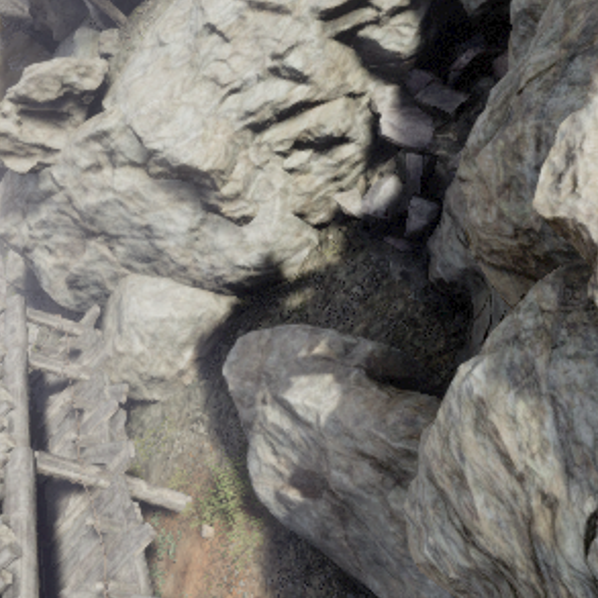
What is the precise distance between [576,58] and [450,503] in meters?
3.77

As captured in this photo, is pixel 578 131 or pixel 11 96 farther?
pixel 11 96

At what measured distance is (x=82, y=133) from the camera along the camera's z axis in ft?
53.1

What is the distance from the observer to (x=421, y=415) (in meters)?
8.95

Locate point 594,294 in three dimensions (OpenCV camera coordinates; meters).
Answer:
(1.51, -0.04, 3.49)

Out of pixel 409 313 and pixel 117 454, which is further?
pixel 117 454

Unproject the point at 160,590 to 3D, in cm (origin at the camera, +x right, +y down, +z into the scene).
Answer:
(-322, 654, 1543)

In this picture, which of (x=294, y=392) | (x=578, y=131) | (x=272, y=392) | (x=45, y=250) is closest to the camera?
(x=578, y=131)

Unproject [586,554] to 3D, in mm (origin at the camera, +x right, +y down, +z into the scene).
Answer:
(1513, 1327, 3740)

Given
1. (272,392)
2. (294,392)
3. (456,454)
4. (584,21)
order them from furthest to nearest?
(272,392) > (294,392) > (584,21) > (456,454)

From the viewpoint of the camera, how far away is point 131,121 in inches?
604

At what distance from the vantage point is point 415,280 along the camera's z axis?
13.5 meters

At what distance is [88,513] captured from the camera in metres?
14.6

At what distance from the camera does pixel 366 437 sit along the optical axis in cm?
926

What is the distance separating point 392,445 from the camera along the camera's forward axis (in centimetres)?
878

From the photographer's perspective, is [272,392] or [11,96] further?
[11,96]

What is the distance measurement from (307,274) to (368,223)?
83.4 inches

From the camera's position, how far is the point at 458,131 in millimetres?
12988

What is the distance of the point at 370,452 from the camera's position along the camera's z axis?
9.35 meters

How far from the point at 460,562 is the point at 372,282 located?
9.78m

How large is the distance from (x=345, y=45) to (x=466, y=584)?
40.6 feet

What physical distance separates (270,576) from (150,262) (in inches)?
339

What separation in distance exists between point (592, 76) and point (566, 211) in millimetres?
997
